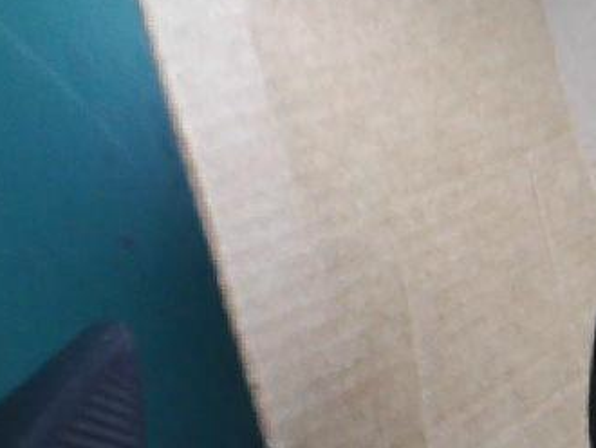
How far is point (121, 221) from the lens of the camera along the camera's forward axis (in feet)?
0.813

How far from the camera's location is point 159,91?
0.242m

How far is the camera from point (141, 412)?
12.3cm

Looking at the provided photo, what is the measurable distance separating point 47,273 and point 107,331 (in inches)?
5.65

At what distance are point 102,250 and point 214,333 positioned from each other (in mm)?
38

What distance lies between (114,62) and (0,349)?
3.31 inches

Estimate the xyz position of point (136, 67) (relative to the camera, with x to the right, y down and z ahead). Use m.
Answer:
(-0.043, -0.042, 0.241)

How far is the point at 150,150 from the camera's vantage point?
9.64 inches

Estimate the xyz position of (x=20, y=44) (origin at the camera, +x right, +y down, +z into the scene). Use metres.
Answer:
(-0.074, -0.048, 0.241)

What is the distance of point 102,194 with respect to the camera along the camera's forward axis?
0.247 m

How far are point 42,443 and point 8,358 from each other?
0.566ft

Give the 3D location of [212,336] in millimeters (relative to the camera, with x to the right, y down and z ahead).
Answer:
(-23, 31, 253)

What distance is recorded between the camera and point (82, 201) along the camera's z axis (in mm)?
247

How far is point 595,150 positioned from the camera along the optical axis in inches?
9.55

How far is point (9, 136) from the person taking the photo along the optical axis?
24.5 cm

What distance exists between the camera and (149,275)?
0.250 metres

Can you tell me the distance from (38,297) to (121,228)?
1.14 inches
